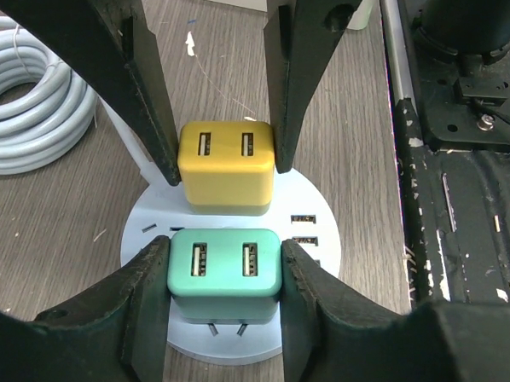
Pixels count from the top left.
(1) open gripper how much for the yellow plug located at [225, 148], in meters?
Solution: Just about 0.037 meters.
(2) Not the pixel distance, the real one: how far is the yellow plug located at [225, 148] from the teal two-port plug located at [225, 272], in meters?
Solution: Looks like 0.049 meters.
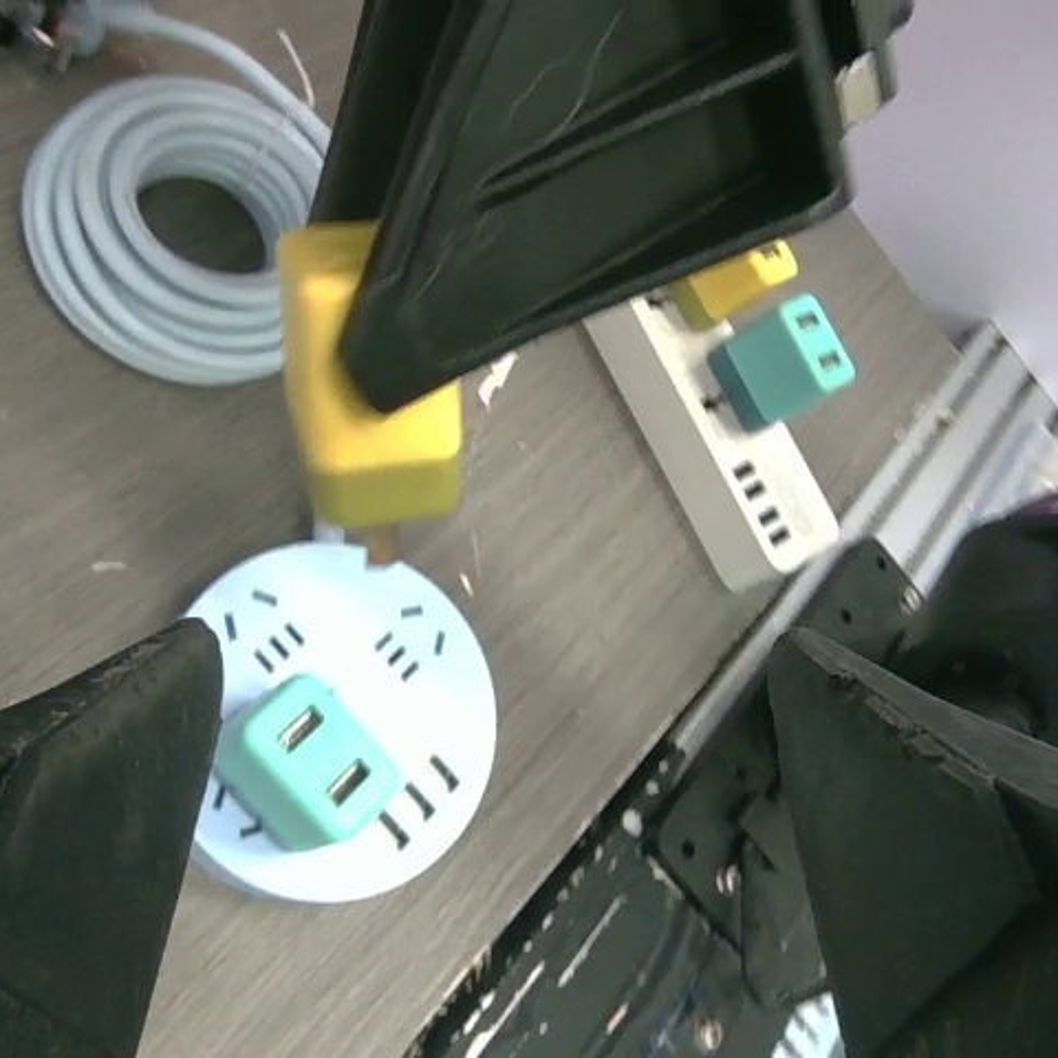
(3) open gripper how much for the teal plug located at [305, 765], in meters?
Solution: Just about 0.040 meters.
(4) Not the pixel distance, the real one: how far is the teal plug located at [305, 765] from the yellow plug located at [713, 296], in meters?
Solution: Looks like 0.258 meters.
